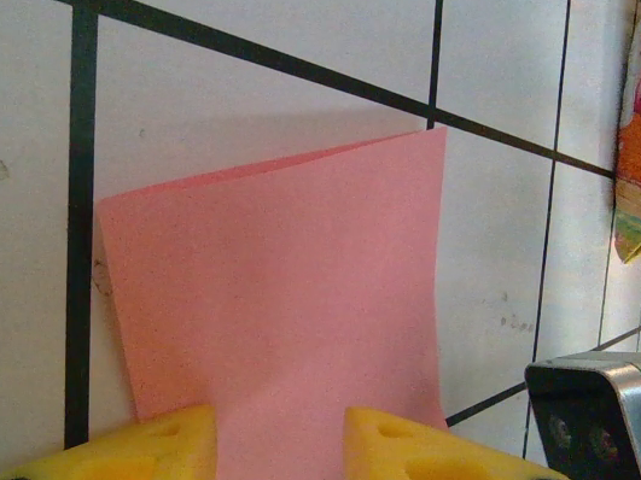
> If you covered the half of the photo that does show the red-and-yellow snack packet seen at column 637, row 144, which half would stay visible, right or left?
left
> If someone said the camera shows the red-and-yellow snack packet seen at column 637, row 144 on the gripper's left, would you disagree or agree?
disagree
